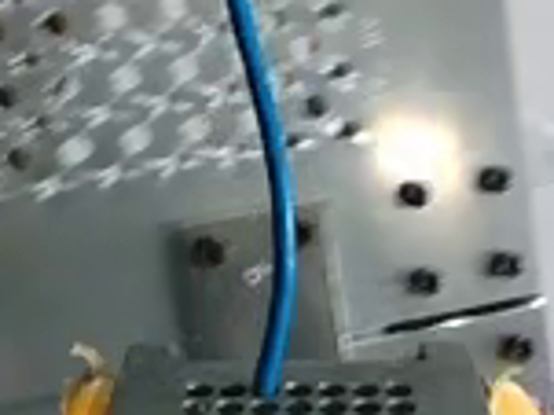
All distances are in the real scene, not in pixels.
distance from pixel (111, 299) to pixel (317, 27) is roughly 4.4 in
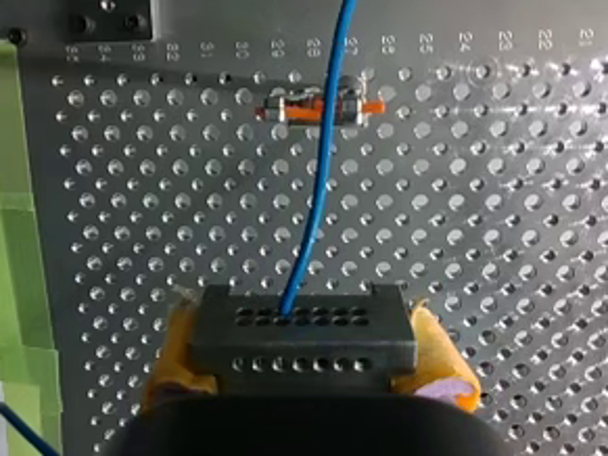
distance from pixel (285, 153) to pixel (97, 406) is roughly 8.4 in
